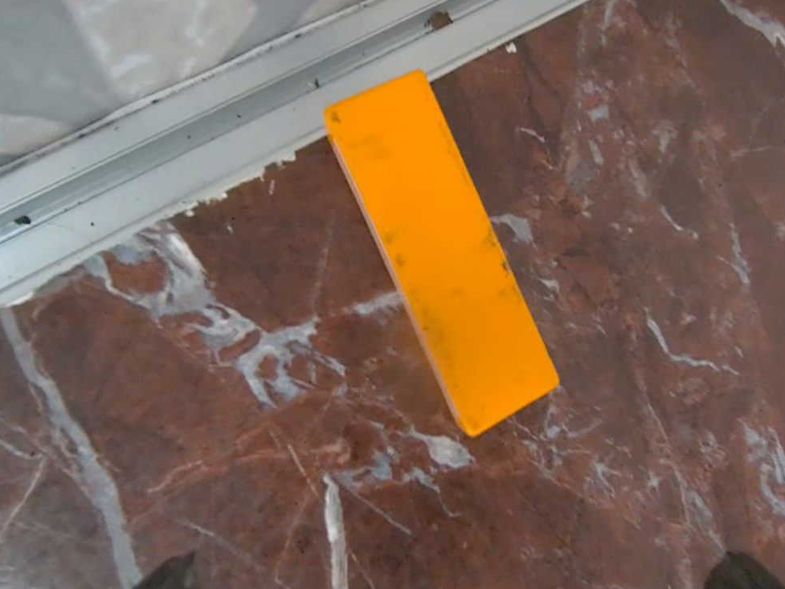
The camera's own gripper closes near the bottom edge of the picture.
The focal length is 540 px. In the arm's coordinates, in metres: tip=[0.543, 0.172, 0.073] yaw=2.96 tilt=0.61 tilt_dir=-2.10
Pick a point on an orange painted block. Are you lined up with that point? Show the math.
Orange painted block: pixel (388, 127)
Going straight down, the gripper lands at: (411, 493)
Error right in the picture ≈ -0.009 m
Error up in the picture ≈ 0.091 m
Picture right, in the arm's axes = (cos(yaw), sin(yaw)) = (cos(2.96), sin(2.96)) = (-0.984, 0.181)
Picture up, in the arm's axes = (-sin(yaw), cos(yaw)) = (-0.181, -0.984)
Move = error right * picture right + error up * picture up = -0.009 * (-0.984, 0.181) + 0.091 * (-0.181, -0.984) = (-0.008, -0.091) m
New position = tip + move = (0.543, 0.172) + (-0.008, -0.091) = (0.535, 0.081) m
Length of the move = sqrt((-0.008)^2 + (-0.091)^2) = 0.091 m
Lined up (within 0.02 m)? 0.091 >= 0.02, so no
